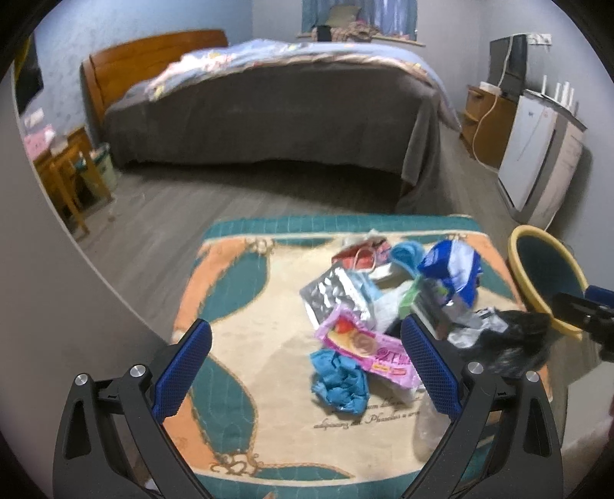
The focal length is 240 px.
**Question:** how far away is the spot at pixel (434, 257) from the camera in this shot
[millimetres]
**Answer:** around 242 millimetres

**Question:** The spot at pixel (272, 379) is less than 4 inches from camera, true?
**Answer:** no

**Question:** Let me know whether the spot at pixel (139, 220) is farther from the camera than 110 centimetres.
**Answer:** no

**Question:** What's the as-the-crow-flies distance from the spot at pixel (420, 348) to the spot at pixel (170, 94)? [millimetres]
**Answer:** around 1231 millimetres

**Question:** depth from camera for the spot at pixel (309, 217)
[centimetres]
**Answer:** around 38.4 centimetres

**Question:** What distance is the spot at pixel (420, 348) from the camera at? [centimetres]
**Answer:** around 8.8 centimetres

